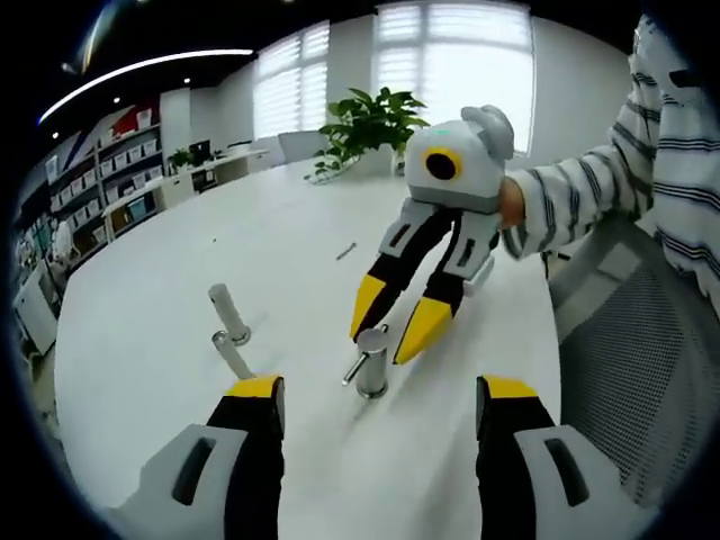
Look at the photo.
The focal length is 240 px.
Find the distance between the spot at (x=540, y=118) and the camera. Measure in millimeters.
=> Around 1428 mm
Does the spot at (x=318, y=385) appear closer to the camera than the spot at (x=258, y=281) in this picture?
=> Yes
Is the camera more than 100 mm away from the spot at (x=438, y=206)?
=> Yes
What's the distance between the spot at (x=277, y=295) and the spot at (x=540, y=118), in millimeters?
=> Around 2472 mm
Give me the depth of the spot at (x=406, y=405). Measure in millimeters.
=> Around 168 mm
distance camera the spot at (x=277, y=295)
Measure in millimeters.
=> Around 272 mm
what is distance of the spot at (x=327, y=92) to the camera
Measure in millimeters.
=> Around 2268 mm
